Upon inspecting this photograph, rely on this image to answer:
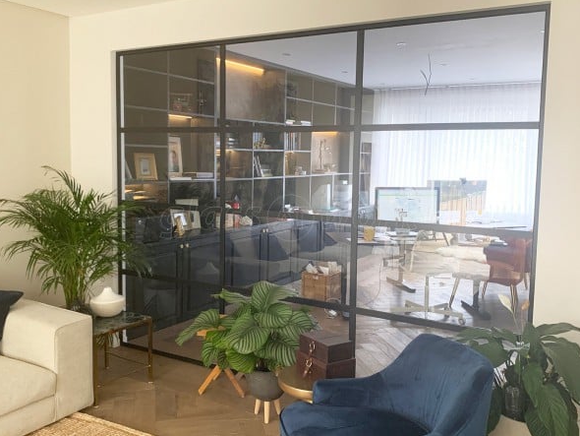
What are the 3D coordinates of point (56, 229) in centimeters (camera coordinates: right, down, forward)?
(-166, 8, 427)

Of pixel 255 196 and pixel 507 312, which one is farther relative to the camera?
pixel 255 196

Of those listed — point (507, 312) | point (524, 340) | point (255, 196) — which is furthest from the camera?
point (255, 196)

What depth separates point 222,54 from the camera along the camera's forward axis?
13.9ft

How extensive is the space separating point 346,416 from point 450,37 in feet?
7.04

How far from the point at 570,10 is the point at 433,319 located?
72.0 inches

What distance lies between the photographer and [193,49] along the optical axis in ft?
14.3

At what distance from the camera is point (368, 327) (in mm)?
3853

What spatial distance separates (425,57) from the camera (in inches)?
138

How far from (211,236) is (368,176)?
1341 millimetres

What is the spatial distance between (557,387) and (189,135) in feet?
9.76

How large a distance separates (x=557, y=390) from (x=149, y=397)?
2.55 meters

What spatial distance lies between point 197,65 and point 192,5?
0.41 metres

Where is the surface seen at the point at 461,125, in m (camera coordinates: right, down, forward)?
(0.98, -0.53, 3.42)

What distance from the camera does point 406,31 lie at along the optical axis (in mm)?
3547

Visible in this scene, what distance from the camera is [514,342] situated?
2.89m

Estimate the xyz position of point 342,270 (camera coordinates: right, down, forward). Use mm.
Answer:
(342, 339, 3913)

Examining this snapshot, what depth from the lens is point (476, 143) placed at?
11.2ft

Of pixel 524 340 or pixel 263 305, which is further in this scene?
pixel 263 305

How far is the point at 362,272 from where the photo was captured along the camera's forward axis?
3.84 m

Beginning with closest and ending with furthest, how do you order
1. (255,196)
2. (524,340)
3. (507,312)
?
(524,340) < (507,312) < (255,196)

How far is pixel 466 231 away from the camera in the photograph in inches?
136
